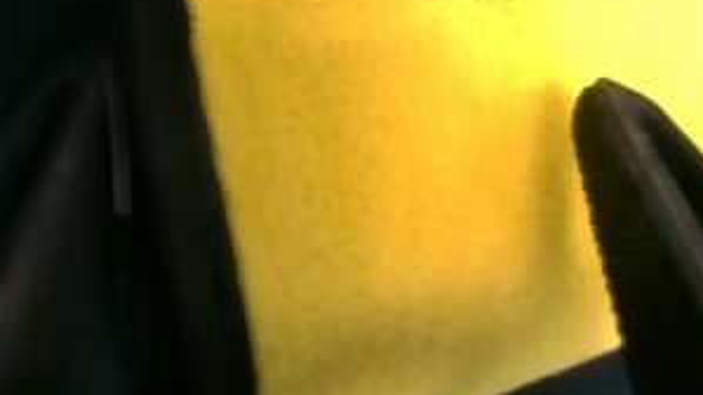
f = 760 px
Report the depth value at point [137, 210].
4.4 in
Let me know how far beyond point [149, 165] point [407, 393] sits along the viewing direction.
1.0 in
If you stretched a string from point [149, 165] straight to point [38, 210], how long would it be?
0.9 in
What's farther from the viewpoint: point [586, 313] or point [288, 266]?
point [586, 313]
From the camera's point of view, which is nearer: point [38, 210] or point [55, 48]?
point [38, 210]
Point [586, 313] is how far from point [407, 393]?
1.6 in
